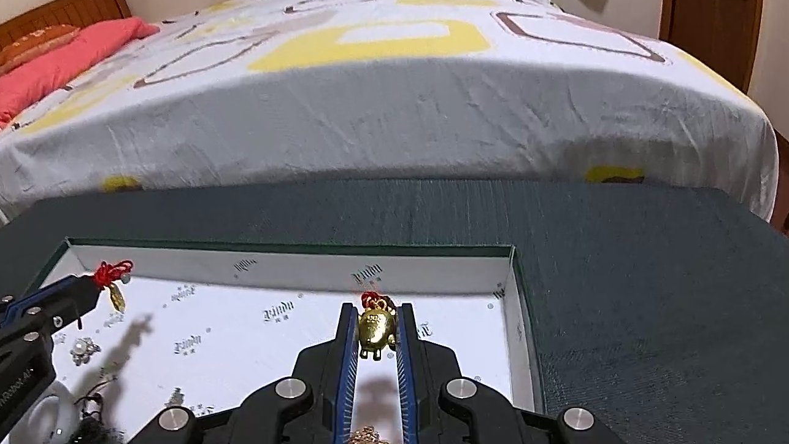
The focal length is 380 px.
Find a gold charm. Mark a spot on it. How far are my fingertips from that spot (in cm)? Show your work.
Where the fingertips would meet: at (380, 326), depth ~ 12.9 cm
Gold charm: at (378, 323), depth ~ 12.7 cm
Forward = object depth - fingertip depth = 12.7 - 12.9 = -0.2 cm
Right of the fingertips ~ -0.1 cm
Down from the fingertips ~ -0.2 cm
Total distance = sqrt(forward**2 + right**2 + down**2) = sqrt((-0.2)**2 + (-0.1)**2 + (-0.2)**2) = 0.3 cm
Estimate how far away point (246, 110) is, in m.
0.354
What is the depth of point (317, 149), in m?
0.354
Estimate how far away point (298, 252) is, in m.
0.203
